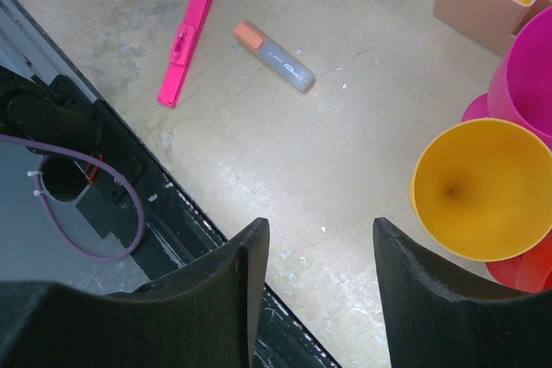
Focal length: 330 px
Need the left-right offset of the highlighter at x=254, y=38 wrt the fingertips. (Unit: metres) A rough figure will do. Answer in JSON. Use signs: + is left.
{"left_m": 0.08}
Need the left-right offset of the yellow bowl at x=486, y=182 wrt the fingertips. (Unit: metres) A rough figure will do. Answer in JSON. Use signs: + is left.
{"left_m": -0.13}
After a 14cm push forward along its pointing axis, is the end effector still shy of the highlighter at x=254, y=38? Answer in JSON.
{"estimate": true}
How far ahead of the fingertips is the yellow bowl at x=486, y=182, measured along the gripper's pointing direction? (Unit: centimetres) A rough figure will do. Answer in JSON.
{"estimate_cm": 9}
